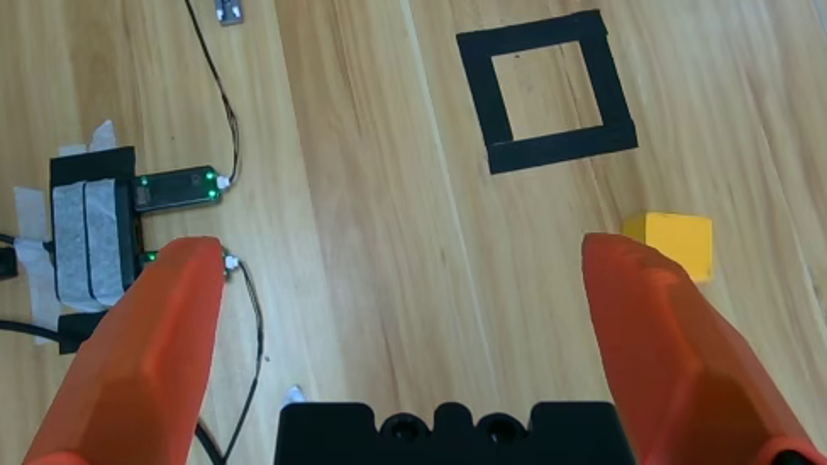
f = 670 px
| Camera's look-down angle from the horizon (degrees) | 79 |
